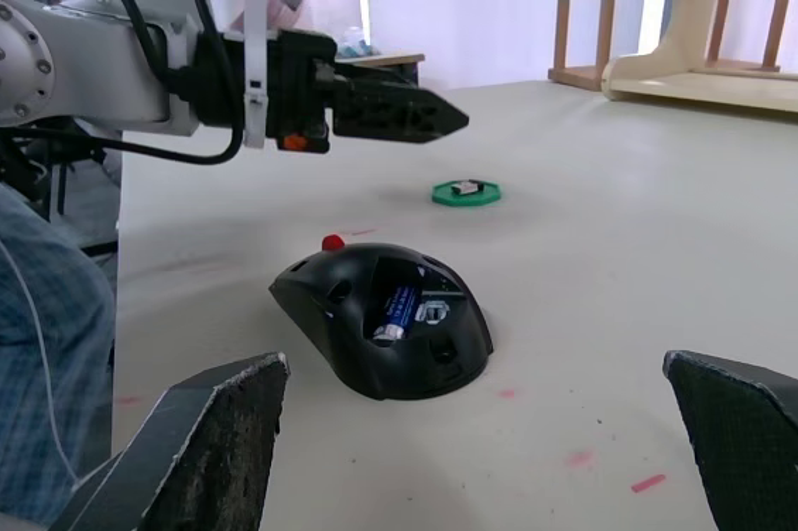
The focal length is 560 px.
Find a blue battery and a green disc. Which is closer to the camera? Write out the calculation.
Blue battery: at (403, 302), depth ~ 20.4 cm
Green disc: at (462, 191), depth ~ 36.7 cm
Comparison: 20.4 < 36.7
Closer: blue battery
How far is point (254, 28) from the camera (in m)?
0.260
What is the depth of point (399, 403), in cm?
18.5
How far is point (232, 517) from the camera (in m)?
0.074
